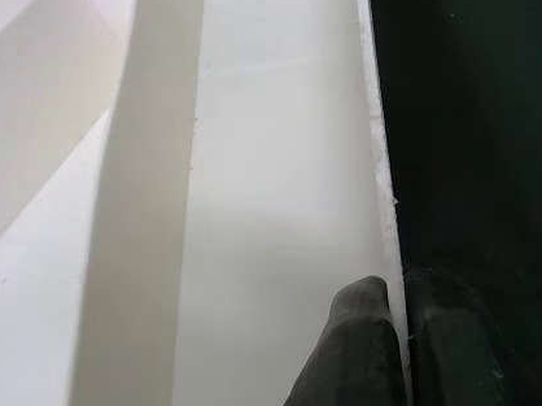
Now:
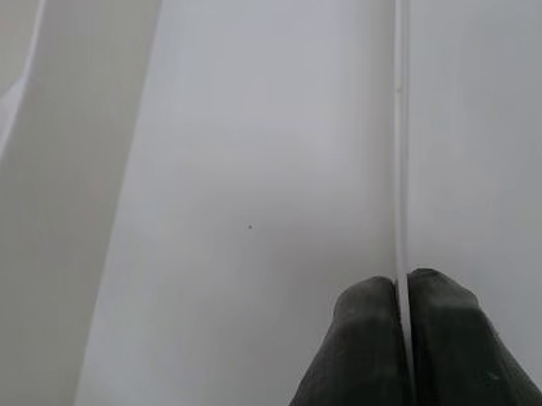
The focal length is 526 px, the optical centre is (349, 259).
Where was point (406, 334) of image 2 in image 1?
on the gripper
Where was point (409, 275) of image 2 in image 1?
on the gripper
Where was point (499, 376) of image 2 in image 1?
on the gripper
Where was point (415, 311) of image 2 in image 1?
on the gripper
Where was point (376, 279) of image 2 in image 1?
on the gripper
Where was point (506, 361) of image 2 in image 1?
on the gripper
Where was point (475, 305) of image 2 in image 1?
on the gripper
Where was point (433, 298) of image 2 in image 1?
on the gripper
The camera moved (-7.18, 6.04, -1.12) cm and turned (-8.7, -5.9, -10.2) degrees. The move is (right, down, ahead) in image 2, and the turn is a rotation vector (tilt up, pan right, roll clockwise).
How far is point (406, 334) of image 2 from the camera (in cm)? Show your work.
In image 1: it moves with the camera, so can't triangulate
Depth by eye ≈ 8.4 cm
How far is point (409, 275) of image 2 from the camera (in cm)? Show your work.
In image 1: it moves with the camera, so can't triangulate
Depth by eye ≈ 10.4 cm
